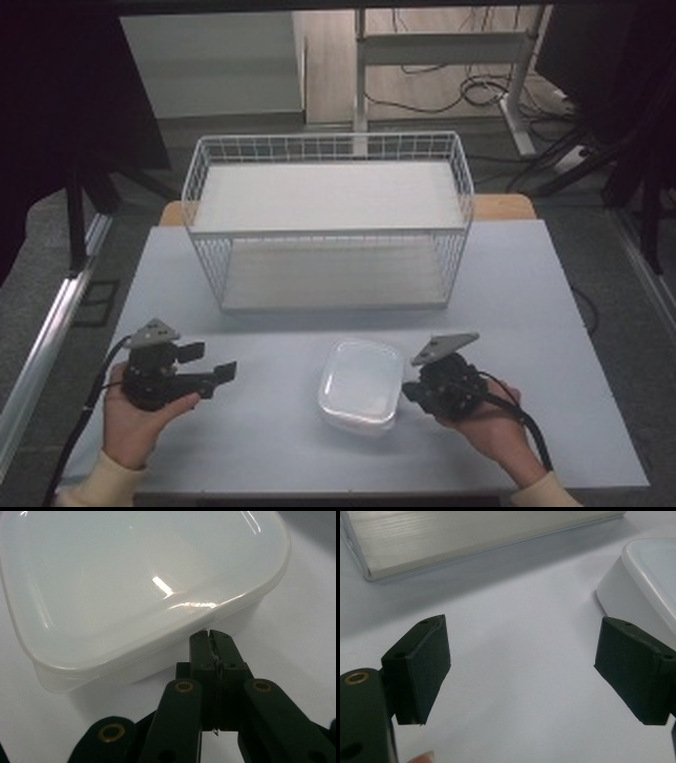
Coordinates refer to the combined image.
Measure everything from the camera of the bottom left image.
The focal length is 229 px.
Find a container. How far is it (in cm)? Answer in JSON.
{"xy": [136, 590], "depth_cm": 16.3}
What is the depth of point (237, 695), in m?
0.076
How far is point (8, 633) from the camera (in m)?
0.165
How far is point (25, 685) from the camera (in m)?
0.152
